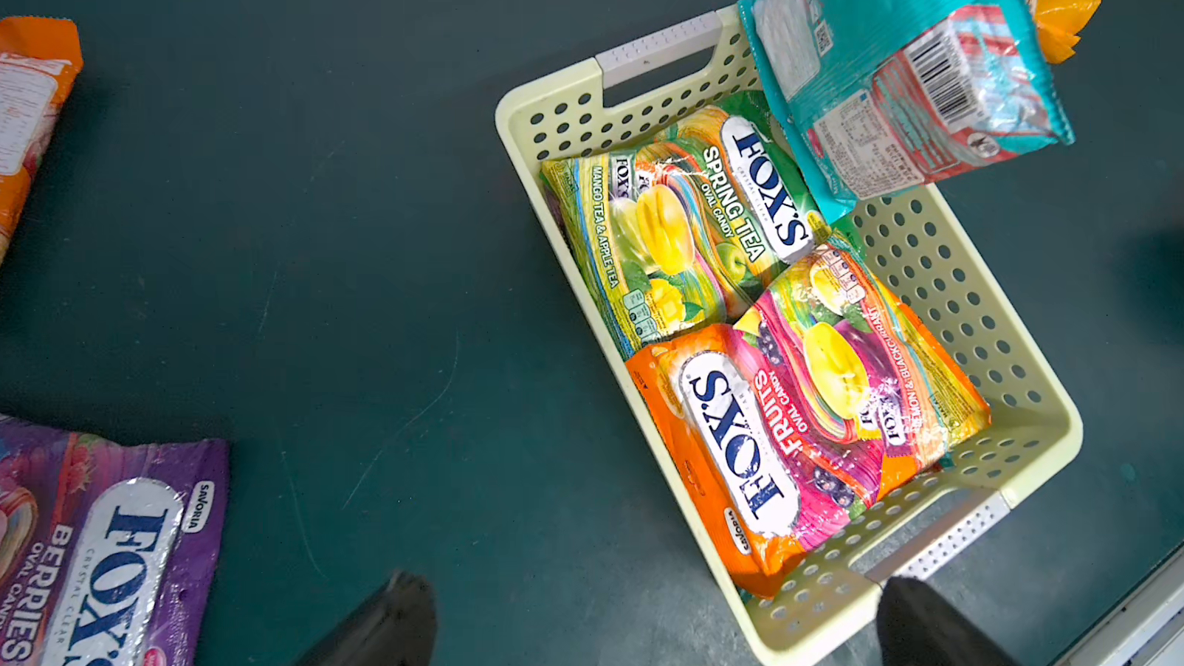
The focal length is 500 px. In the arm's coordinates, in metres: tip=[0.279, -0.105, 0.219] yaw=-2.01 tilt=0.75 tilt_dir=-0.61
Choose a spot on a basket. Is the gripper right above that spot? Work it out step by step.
Basket: at (553, 115)
Going straight down, the gripper lands at: (604, 513)
Offset right in the picture ≈ -0.037 m
Offset up in the picture ≈ 0.203 m
Picture right, in the arm's axes = (cos(yaw), sin(yaw)) = (cos(-2.01), sin(-2.01)) = (-0.425, -0.905)
Picture up, in the arm's axes = (-sin(yaw), cos(yaw)) = (0.905, -0.425)
Move = offset right · picture right + offset up · picture up = -0.037 · (-0.425, -0.905) + 0.203 · (0.905, -0.425) = (0.199, -0.053) m
New position = tip + move = (0.279, -0.105) + (0.199, -0.053) = (0.478, -0.158) m
Length of the move = √(0.199² + (-0.053)²) = 0.206 m
Lined up (within 0.02 m)? 0.206 ≥ 0.02, so no
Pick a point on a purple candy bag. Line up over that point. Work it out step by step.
Purple candy bag: at (85, 518)
Going straight down, the gripper lands at: (604, 513)
Offset right in the picture ≈ -0.244 m
Offset up in the picture ≈ 0.004 m
Picture right, in the arm's axes = (cos(yaw), sin(yaw)) = (cos(-2.01), sin(-2.01)) = (-0.425, -0.905)
Picture up, in the arm's axes = (-sin(yaw), cos(yaw)) = (0.905, -0.425)
Move = offset right · picture right + offset up · picture up = -0.244 · (-0.425, -0.905) + 0.004 · (0.905, -0.425) = (0.107, 0.219) m
New position = tip + move = (0.279, -0.105) + (0.107, 0.219) = (0.386, 0.114) m
Length of the move = √(0.107² + 0.219²) = 0.244 m
Already lined up (within 0.02 m)? 0.244 ≥ 0.02, so no
